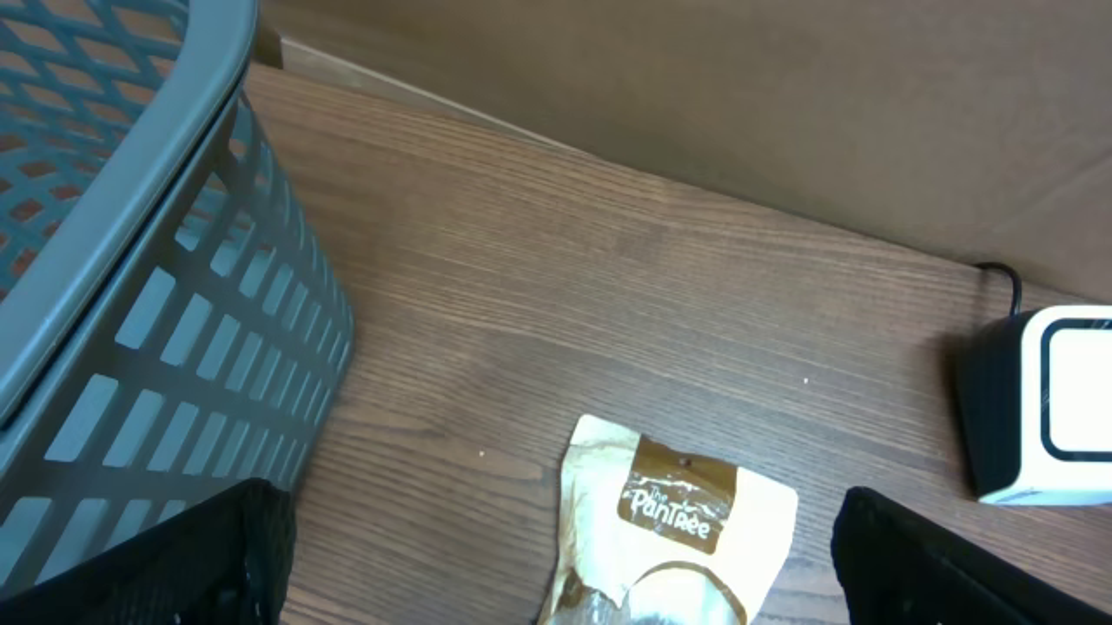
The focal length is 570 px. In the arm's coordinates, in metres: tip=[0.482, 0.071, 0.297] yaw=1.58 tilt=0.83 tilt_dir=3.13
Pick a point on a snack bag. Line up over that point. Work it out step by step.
Snack bag: pixel (678, 521)
Going straight down, the gripper lands at: (540, 531)
Error right in the image ≈ 0.088 m
Error up in the image ≈ 0.007 m
Image right, in the arm's axes = (cos(yaw), sin(yaw)) = (cos(1.58), sin(1.58)) = (-0.009, 1.000)
Image up, in the arm's axes = (-sin(yaw), cos(yaw)) = (-1.000, -0.009)
Move = error right * image right + error up * image up = 0.088 * (-0.009, 1.000) + 0.007 * (-1.000, -0.009) = (-0.008, 0.088) m
Goal = tip + move = (0.482, 0.071) + (-0.008, 0.088) = (0.474, 0.159) m
Length of the move = sqrt((-0.008)^2 + 0.088^2) = 0.088 m
Lined up to begin with (within 0.02 m)? 0.088 >= 0.02, so no
